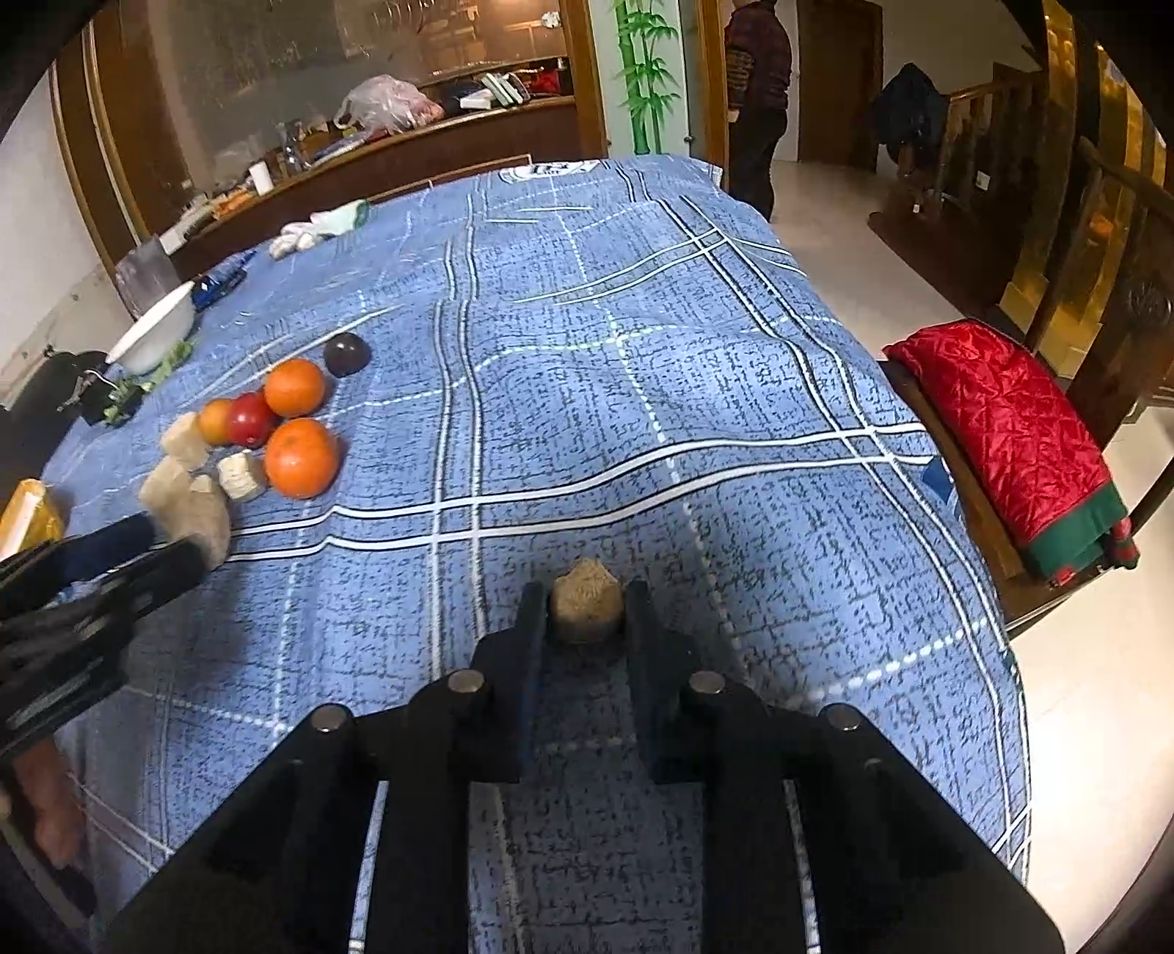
Would someone who claims the fruit group lies right of the image centre be mistaken?
yes

If the image is split into two equal columns numbered 0 and 1 from the left, which holds the fruit group, column 0 or column 1?
column 0

Which wording, closer to or farther from, turns 'the fruit group is ___ the lens than the lone pale chunk' into a correct statement?
farther from

To touch the lone pale chunk, would the camera have to travel farther than the fruit group is from it?
no

